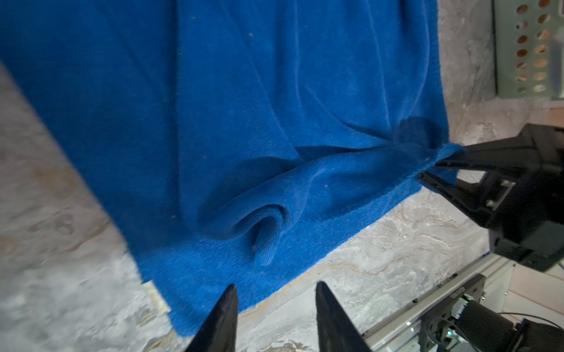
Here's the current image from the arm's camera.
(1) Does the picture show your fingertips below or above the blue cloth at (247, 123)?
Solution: below
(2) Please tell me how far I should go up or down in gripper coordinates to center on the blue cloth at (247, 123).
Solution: 2.5 inches up
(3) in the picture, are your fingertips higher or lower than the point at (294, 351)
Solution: higher
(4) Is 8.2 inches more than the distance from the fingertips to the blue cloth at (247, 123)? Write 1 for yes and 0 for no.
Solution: 1
